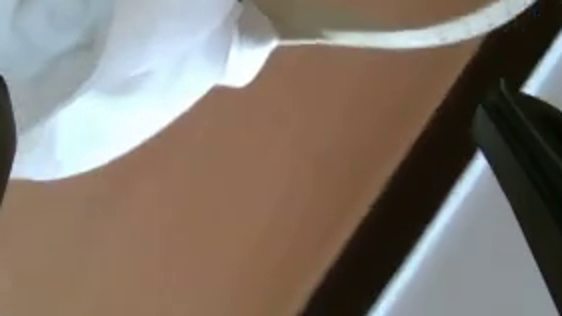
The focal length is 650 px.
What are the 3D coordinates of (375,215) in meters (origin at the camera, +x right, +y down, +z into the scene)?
(0.111, 0.069, 0.808)

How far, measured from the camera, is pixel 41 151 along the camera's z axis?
25.0cm

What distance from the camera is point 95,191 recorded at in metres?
0.611

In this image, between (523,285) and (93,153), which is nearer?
(93,153)

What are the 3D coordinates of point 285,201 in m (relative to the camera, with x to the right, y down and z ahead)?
(0.003, 0.048, 0.732)

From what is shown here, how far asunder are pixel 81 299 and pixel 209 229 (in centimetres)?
15.0

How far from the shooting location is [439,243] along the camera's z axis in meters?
0.764

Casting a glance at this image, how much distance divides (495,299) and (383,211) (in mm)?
170

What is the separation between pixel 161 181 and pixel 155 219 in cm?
4.1

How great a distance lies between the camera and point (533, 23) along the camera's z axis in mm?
804

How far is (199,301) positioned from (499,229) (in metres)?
0.328

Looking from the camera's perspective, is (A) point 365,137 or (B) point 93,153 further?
(A) point 365,137

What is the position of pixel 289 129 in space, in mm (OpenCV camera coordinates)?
(7, -31, 705)

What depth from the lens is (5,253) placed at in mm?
580

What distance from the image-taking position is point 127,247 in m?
0.649

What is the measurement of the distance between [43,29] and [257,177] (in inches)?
18.88

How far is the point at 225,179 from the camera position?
0.683m

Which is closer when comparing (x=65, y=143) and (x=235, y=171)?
(x=65, y=143)

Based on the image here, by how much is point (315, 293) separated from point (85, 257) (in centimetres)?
29.5

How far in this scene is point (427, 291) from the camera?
2.451 ft

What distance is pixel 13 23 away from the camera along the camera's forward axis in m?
0.229
